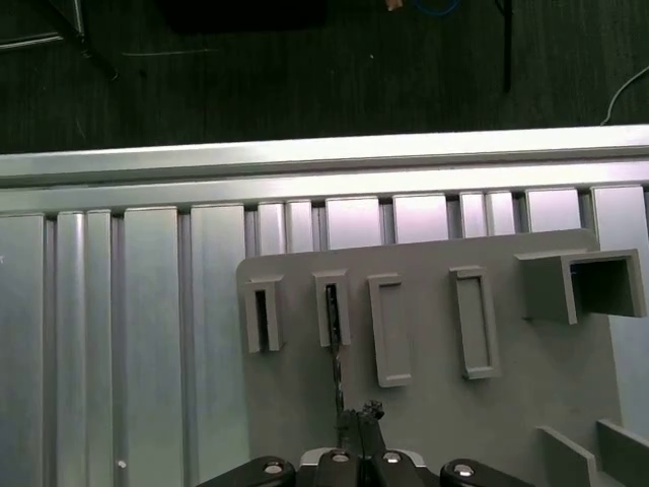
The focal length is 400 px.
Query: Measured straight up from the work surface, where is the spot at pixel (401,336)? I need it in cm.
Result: around 1.6 centimetres
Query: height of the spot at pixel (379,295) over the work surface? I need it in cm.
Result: around 1.7 centimetres
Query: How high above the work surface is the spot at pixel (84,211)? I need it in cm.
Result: around 0.0 centimetres
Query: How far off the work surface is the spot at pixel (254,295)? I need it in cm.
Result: around 2.8 centimetres
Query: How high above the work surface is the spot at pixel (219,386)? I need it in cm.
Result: around 0.0 centimetres
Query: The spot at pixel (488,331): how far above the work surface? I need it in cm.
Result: around 1.8 centimetres
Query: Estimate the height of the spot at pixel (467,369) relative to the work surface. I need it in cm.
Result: around 1.7 centimetres
